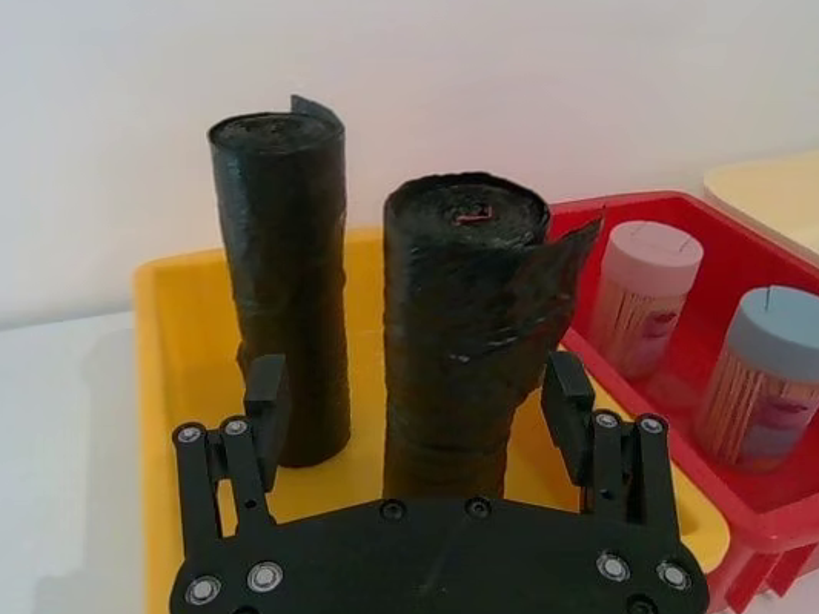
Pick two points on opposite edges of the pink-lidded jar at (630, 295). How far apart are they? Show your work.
Physical span ~ 4.5 cm
Edge pixels: (599, 285), (679, 312)
Span in the image = sqrt((679 - 599)**2 + (312 - 285)**2) = 84 px
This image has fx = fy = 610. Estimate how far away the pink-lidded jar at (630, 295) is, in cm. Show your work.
Depth = focal length * physical span / span in the image = 610 * 4.5 / 84 = 32.7 cm
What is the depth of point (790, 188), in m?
0.484
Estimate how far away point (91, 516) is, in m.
0.273
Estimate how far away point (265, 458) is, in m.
0.144
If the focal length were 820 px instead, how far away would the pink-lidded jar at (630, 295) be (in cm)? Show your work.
Depth = focal length * physical span / span in the image = 820 * 4.5 / 84 = 43.9 cm
